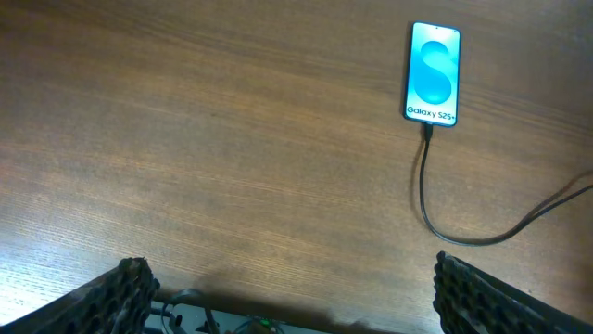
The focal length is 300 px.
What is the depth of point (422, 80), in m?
0.43
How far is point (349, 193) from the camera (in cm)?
39.0
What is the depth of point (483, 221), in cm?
39.8
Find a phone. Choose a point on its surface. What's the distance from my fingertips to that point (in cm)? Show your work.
Where the fingertips would meet: at (294, 274), depth ≈ 9.5 cm
Phone: at (435, 43), depth ≈ 44.1 cm
Forward = object depth − fingertip depth = 44.1 − 9.5 = 34.6 cm
Right of the fingertips ≈ 20.6 cm
Down from the fingertips ≈ -21.7 cm
Straight-line distance = √(forward² + right² + down²) = √(34.6² + 20.6² + (-21.7)²) = 45.7 cm
